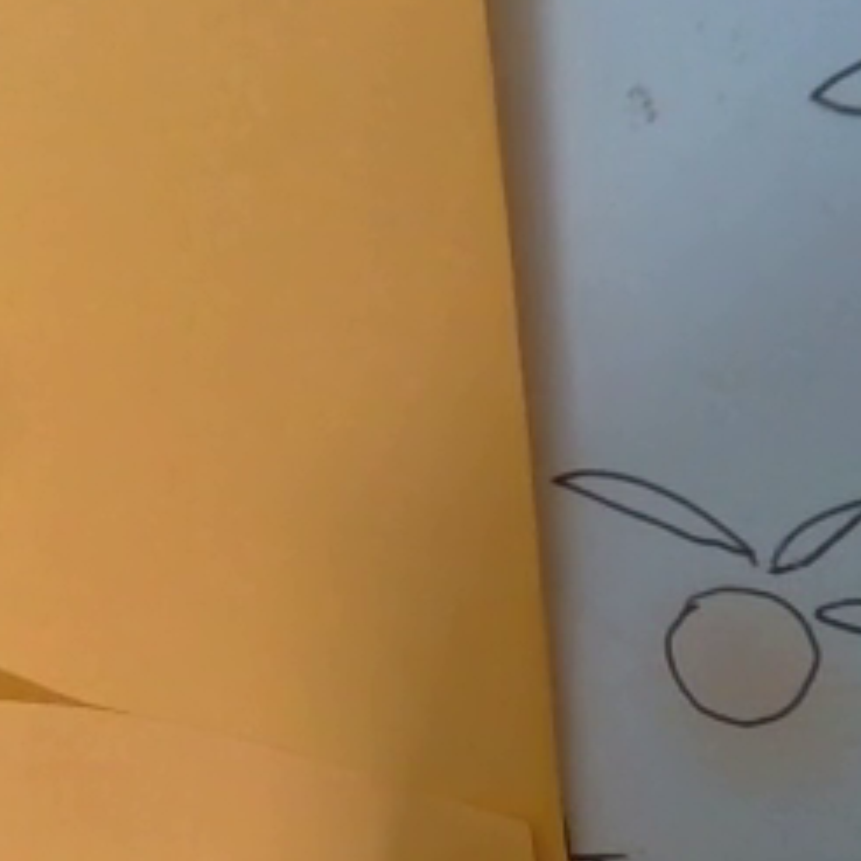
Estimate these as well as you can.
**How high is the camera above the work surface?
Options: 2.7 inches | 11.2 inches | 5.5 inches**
2.7 inches

